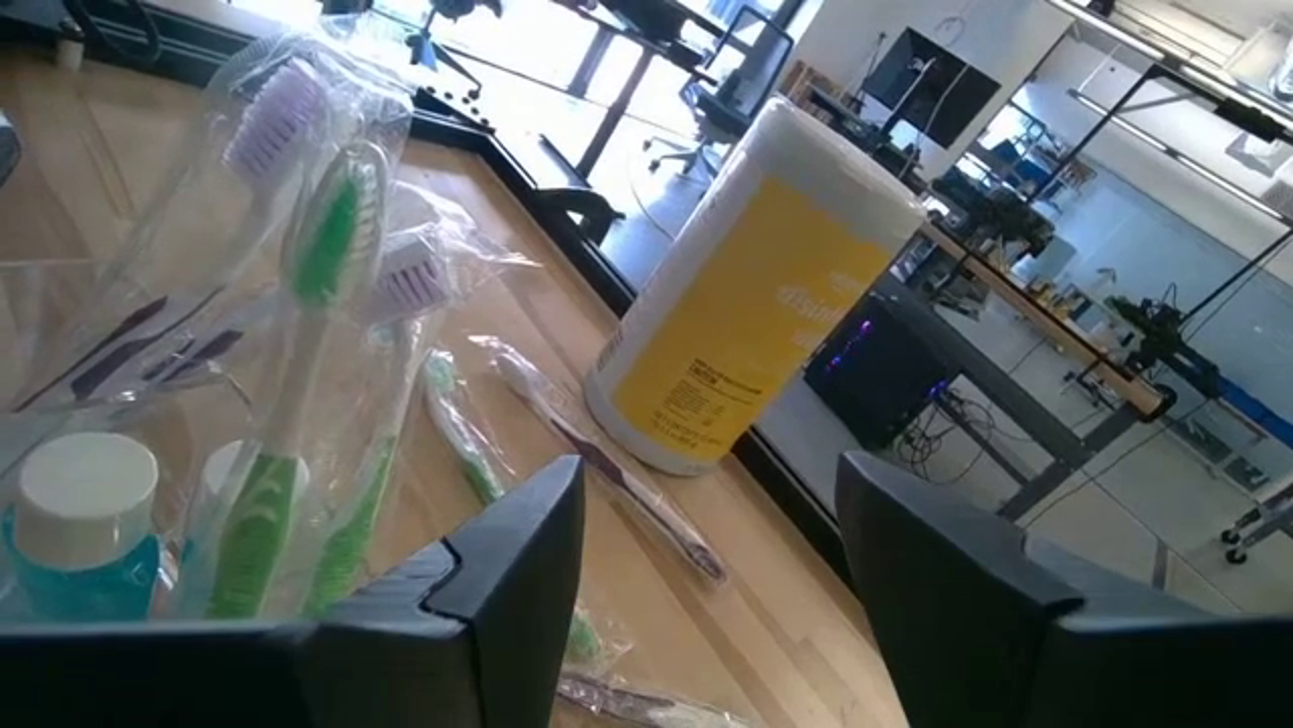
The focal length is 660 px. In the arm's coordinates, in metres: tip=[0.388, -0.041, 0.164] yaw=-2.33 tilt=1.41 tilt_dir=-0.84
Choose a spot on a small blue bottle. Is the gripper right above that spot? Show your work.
Small blue bottle: at (83, 547)
Where the gripper would land: below the image
Error right in the image ≈ -0.098 m
Error up in the image ≈ 0.006 m
Image right, in the arm's axes = (cos(yaw), sin(yaw)) = (cos(-2.33), sin(-2.33)) = (-0.688, -0.725)
Image up, in the arm's axes = (-sin(yaw), cos(yaw)) = (0.725, -0.688)
Move = error right × image right + error up × image up = -0.098 × (-0.688, -0.725) + 0.006 × (0.725, -0.688) = (0.072, 0.067) m
New position = tip + move = (0.388, -0.041) + (0.072, 0.067) = (0.460, 0.026) m
Length of the move = √(0.072² + 0.067²) = 0.098 m
Lined up (within 0.02 m)? 0.098 ≥ 0.02, so no
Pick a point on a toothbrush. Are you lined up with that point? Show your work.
Toothbrush: at (518, 373)
Where the gripper would land: below the image
Error right in the image ≈ -0.023 m
Error up in the image ≈ 0.255 m
Image right, in the arm's axes = (cos(yaw), sin(yaw)) = (cos(-2.33), sin(-2.33)) = (-0.688, -0.725)
Image up, in the arm's axes = (-sin(yaw), cos(yaw)) = (0.725, -0.688)
Move = error right × image right + error up × image up = -0.023 × (-0.688, -0.725) + 0.255 × (0.725, -0.688) = (0.201, -0.159) m
New position = tip + move = (0.388, -0.041) + (0.201, -0.159) = (0.589, -0.200) m
Length of the move = √(0.201² + (-0.159)²) = 0.256 m
Lined up (within 0.02 m)? 0.256 ≥ 0.02, so no
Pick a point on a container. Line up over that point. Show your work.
Container: at (801, 225)
Where the gripper would land: below the image
Error right in the image ≈ 0.072 m
Error up in the image ≈ 0.239 m
Image right, in the arm's axes = (cos(yaw), sin(yaw)) = (cos(-2.33), sin(-2.33)) = (-0.688, -0.725)
Image up, in the arm's axes = (-sin(yaw), cos(yaw)) = (0.725, -0.688)
Move = error right × image right + error up × image up = 0.072 × (-0.688, -0.725) + 0.239 × (0.725, -0.688) = (0.124, -0.217) m
New position = tip + move = (0.388, -0.041) + (0.124, -0.217) = (0.512, -0.258) m
Length of the move = √(0.124² + (-0.217)²) = 0.250 m
Lined up to begin with (within 0.02 m)? 0.250 ≥ 0.02, so no
